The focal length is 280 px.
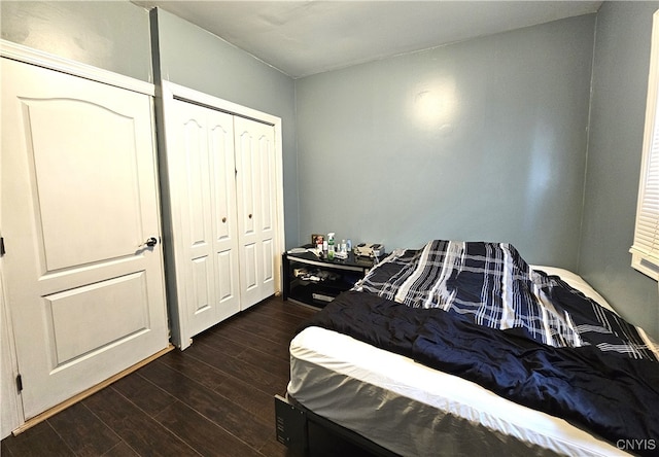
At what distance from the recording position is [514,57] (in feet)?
7.64

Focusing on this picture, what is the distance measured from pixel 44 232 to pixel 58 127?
607 millimetres

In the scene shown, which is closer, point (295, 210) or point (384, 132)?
point (384, 132)

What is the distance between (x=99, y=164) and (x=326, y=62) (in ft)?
7.47

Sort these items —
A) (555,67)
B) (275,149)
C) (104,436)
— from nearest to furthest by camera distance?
1. (104,436)
2. (555,67)
3. (275,149)

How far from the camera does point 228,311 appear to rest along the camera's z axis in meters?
2.67

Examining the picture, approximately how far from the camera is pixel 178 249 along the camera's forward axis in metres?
2.18

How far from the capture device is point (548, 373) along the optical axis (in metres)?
1.01

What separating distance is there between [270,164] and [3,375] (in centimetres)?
243

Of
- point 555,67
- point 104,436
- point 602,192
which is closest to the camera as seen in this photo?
point 104,436

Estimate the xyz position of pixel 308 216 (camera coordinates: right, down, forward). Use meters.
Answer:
(-0.27, -0.15, 3.49)

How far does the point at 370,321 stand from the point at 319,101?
2696 mm

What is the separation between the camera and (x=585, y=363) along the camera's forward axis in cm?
105

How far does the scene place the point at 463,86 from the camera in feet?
8.21

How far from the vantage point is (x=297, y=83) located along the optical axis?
11.0 ft

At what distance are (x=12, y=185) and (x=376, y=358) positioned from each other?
203 centimetres

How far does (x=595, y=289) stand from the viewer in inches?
74.8

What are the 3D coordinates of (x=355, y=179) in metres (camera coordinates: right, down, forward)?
(0.30, -0.55, 3.11)

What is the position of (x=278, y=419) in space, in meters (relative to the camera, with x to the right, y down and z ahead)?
(-0.25, 0.92, 1.33)

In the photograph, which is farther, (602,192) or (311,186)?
(311,186)

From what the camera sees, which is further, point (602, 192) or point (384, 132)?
point (384, 132)

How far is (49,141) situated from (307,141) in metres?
2.30

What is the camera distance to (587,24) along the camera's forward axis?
210 centimetres
